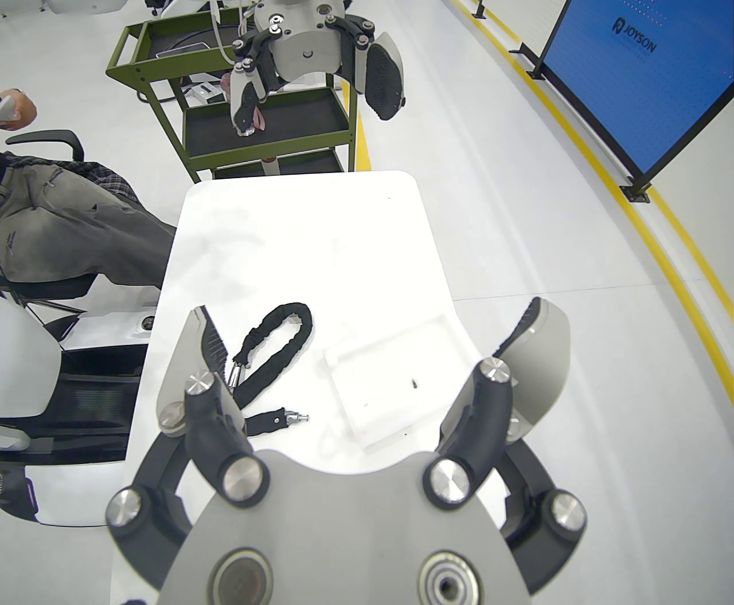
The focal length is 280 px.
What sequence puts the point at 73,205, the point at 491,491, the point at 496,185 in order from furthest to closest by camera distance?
the point at 496,185 > the point at 73,205 > the point at 491,491

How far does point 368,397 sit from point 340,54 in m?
0.45

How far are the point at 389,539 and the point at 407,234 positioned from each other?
24.93 inches

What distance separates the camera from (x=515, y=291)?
1.30 meters

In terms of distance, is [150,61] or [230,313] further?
[150,61]

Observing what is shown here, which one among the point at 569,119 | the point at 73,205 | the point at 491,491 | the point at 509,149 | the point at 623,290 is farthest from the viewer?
the point at 569,119

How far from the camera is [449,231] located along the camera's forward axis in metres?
1.44

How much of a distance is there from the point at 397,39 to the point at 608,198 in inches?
90.70

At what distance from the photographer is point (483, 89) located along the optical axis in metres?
2.12

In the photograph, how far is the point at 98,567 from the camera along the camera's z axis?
78.1cm

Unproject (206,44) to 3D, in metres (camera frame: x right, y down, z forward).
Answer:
(-0.458, -0.782, 0.808)

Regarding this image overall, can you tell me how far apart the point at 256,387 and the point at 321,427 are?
13.0 cm

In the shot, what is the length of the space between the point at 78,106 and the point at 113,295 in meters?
1.70

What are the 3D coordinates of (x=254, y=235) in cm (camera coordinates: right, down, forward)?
(-22.7, -13.1, 62.9)

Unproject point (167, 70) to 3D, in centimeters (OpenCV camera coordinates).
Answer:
(-51.7, -62.4, 71.9)

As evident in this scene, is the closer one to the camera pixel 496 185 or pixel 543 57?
pixel 496 185

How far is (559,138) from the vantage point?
74.68 inches

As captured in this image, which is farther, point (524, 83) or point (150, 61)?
point (524, 83)

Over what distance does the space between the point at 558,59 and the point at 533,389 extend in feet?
10.73

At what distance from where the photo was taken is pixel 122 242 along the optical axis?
2.402ft

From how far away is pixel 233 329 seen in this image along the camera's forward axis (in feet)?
1.72

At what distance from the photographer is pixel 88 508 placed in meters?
0.60

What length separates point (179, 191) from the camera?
4.854 ft
